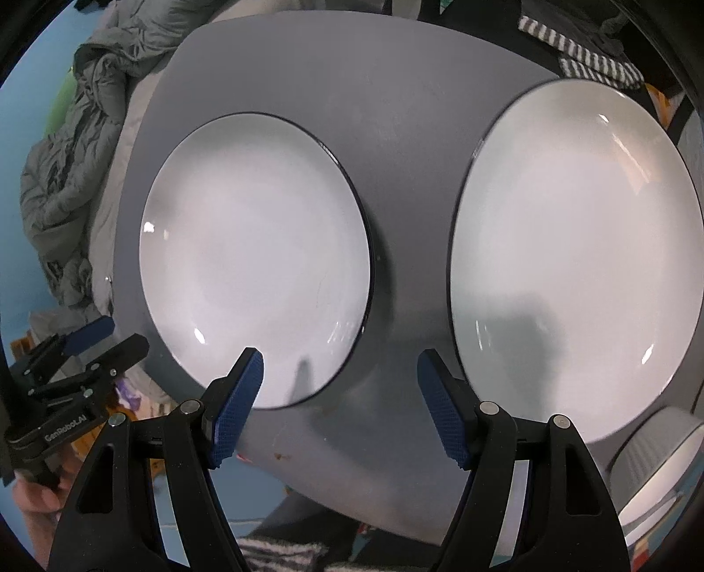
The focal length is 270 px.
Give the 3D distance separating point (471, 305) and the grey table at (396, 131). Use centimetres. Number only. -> 9.7
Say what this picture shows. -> Two white plates with dark rims sit on a grey surface in front of your open gripper, with other items around the edges.
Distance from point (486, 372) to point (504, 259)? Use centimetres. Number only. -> 4.9
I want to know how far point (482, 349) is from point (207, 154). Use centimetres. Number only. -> 17.7
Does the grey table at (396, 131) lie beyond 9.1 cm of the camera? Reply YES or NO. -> YES
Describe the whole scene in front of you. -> Your two dark gripper fingers with blue pads reach over a grey table holding two round white dishes with dark rims. Part of a ribbed white bowl shows at the lower right, and crumpled grey fabric lies at the upper left. Another black gripper, held by a hand, is visible at the left edge.
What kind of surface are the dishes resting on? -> A smooth grey tabletop
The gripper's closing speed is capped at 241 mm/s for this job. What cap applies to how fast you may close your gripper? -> Your gripper's closing speed is capped at 241 mm/s.
